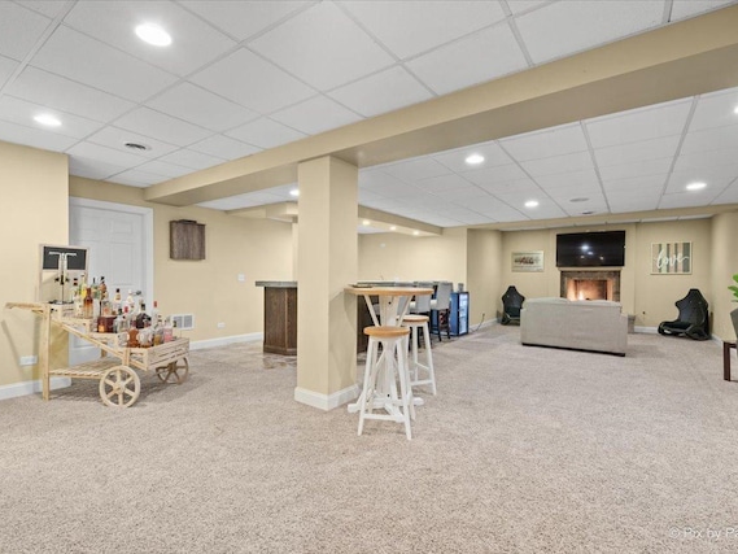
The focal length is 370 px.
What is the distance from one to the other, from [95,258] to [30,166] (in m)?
1.45

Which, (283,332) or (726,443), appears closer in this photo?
(726,443)

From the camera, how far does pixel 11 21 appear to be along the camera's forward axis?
6.27ft

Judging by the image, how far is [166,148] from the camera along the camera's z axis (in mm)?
3712

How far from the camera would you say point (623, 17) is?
5.95 ft

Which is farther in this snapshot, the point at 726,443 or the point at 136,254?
the point at 136,254

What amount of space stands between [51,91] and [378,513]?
341 centimetres

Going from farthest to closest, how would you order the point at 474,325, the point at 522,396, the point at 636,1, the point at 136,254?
1. the point at 474,325
2. the point at 136,254
3. the point at 522,396
4. the point at 636,1

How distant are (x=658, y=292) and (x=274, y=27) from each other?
30.5 feet

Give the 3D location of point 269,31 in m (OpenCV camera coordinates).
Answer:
(-0.52, -1.28, 1.96)

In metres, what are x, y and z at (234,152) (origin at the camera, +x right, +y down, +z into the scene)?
(-1.37, -1.27, 3.83)

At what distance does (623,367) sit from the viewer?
4.81 metres

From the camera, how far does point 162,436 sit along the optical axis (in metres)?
2.72

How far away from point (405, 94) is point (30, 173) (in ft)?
12.5

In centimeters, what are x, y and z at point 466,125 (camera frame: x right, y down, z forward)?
(70, -109, 268)

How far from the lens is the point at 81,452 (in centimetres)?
248

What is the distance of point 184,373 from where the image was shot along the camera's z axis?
4368mm

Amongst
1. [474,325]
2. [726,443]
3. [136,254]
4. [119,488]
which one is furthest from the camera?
[474,325]

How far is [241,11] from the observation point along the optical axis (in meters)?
1.80

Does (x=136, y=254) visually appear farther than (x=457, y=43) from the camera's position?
Yes

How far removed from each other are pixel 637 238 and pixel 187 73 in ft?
30.2

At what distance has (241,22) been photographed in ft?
6.20

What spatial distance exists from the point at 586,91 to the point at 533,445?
228 centimetres
